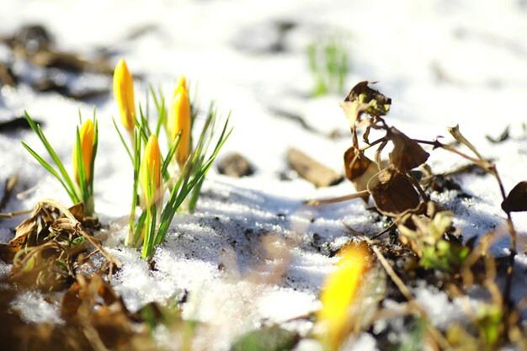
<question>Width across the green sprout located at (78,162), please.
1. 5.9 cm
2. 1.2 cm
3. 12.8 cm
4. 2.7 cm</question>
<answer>4.</answer>
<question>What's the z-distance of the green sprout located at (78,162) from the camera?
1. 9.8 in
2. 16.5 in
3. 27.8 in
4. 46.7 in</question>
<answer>2.</answer>
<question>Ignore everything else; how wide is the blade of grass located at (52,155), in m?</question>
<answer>0.003 m.</answer>
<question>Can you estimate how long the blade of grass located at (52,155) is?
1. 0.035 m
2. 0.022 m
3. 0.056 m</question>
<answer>3.</answer>
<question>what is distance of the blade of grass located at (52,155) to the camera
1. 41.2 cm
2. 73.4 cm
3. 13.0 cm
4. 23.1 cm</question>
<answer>1.</answer>
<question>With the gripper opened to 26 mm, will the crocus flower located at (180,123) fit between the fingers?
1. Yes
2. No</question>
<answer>1.</answer>
